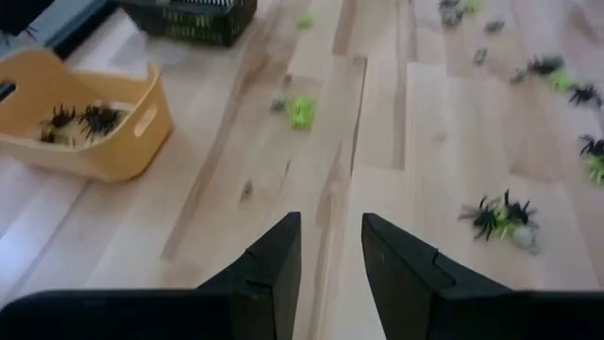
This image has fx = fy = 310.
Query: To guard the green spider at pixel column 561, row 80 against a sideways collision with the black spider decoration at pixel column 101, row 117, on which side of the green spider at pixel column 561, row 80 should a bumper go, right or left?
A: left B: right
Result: A
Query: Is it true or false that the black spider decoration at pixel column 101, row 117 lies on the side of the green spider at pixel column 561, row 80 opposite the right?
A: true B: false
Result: A
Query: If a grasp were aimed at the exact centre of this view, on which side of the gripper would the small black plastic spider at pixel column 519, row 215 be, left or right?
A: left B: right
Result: B
